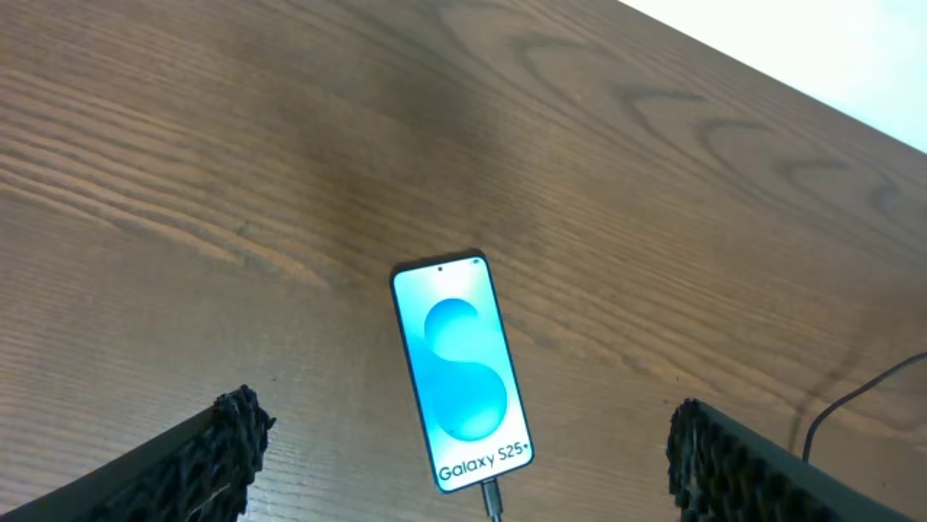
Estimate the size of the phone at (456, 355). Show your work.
Actual size ~ 16.1 cm
Opposite edges: (433, 258), (487, 478)
Size in the image = sqrt((487 - 433)**2 + (478 - 258)**2) = 227 px
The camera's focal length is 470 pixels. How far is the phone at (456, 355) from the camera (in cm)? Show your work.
Distance = focal length * actual size / size in the image = 470 * 16.1 / 227 = 33.3 cm
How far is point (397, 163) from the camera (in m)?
0.360
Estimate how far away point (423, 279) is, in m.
0.341
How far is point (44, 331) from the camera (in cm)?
27.4
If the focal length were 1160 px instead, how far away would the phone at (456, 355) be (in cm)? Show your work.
Distance = focal length * actual size / size in the image = 1160 * 16.1 / 227 = 82.3 cm
